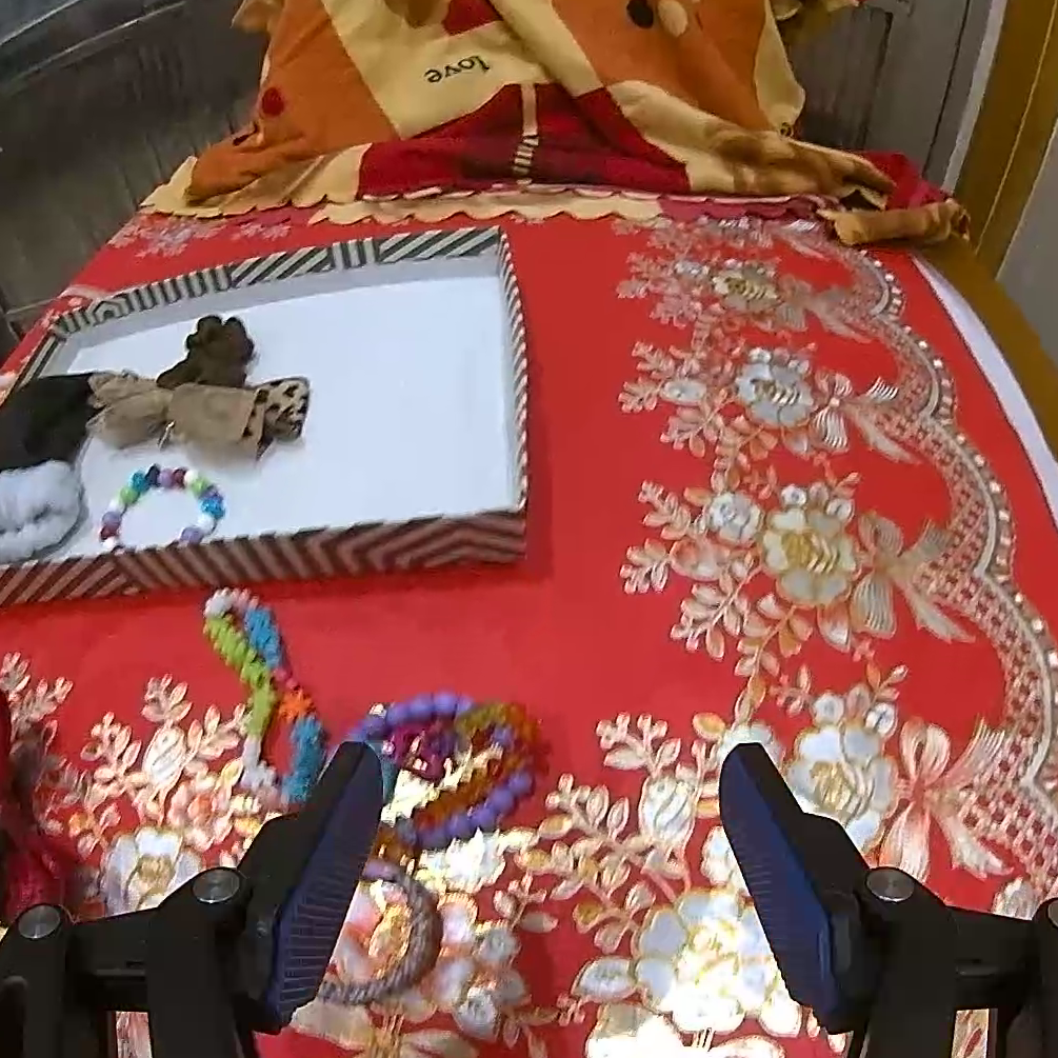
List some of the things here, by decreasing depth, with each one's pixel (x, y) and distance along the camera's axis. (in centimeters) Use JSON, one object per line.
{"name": "brown bow hair tie", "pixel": [134, 410], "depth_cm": 28.6}
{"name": "colorful beaded bracelet", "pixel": [208, 498], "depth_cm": 27.8}
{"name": "colorful beaded bracelet", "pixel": [241, 630], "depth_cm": 25.2}
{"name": "colorful beaded bracelet", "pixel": [493, 753], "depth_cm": 22.9}

